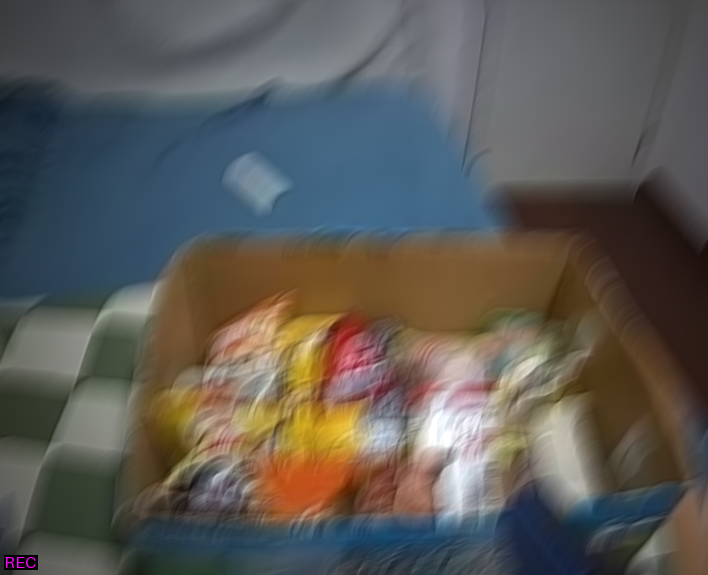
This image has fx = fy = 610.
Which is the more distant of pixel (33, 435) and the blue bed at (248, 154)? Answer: the blue bed at (248, 154)
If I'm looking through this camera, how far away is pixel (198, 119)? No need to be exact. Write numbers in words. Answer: fifty-seven inches
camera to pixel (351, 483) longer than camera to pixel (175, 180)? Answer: no
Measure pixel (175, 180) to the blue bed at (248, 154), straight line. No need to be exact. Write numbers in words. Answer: seven inches
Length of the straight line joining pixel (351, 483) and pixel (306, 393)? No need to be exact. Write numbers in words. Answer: three inches
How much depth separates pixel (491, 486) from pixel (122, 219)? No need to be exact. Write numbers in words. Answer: twenty-nine inches
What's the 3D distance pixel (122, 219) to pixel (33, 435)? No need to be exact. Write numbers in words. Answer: thirty-two inches
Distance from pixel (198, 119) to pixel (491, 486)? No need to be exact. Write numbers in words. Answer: fifty inches
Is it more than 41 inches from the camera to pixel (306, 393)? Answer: no
